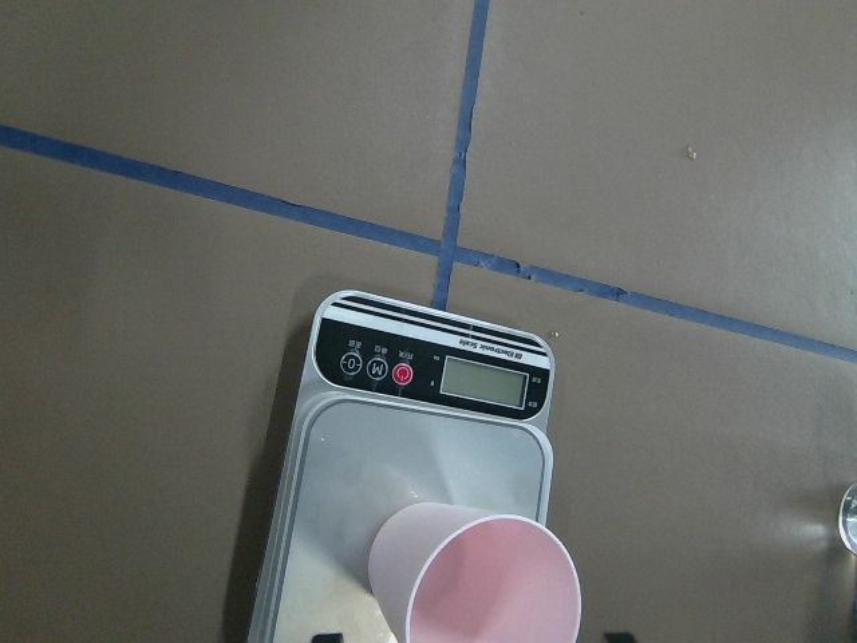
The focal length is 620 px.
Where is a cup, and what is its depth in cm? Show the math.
Location: (459, 575)
Opposite edges: (368, 572), (575, 572)
Size in the image = 575 - 368 = 207 px
Real size: about 9.5 cm
Depth = focal length * real size / size in the image = 620 * 9.5 / 207 = 28.5 cm
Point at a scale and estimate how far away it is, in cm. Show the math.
Location: (423, 402)
Opposite edges: (286, 463), (545, 518)
Size in the image = sqrt((545 - 286)^2 + (518 - 463)^2) = 265 px
Real size: about 14.5 cm
Depth = focal length * real size / size in the image = 620 * 14.5 / 265 = 33.9 cm
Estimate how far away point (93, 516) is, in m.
0.292
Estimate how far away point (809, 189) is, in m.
0.500
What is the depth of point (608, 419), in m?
0.409
